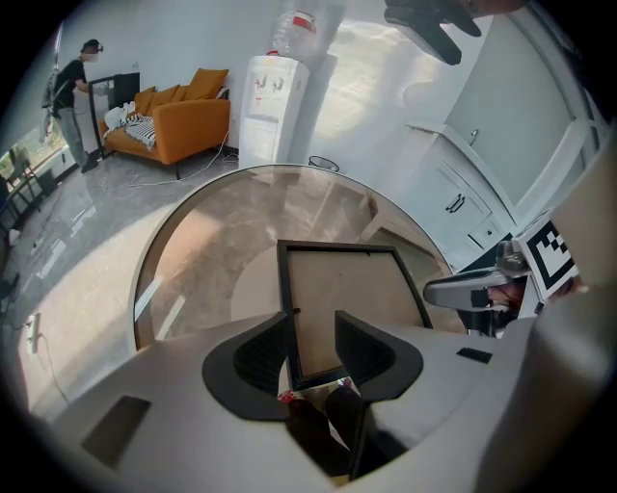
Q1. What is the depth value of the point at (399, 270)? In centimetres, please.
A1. Approx. 21.1 centimetres

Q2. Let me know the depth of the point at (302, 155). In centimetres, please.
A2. Approx. 110.4 centimetres

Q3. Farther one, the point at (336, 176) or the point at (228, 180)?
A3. The point at (336, 176)

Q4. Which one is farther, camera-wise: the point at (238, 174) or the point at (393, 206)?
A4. The point at (393, 206)

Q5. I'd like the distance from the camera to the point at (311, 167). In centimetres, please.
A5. Approx. 38.6 centimetres

